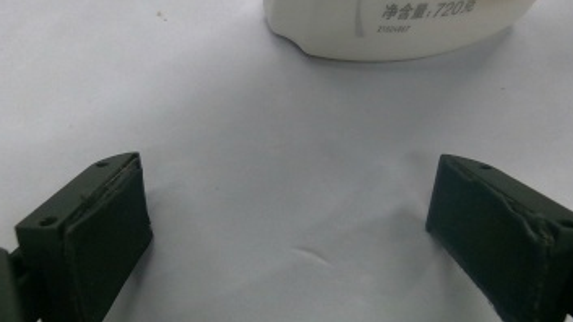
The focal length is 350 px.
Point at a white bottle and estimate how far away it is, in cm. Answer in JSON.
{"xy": [356, 21], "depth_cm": 10.9}
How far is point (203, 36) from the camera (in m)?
0.132
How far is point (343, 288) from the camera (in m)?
0.097
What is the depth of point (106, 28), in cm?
13.3
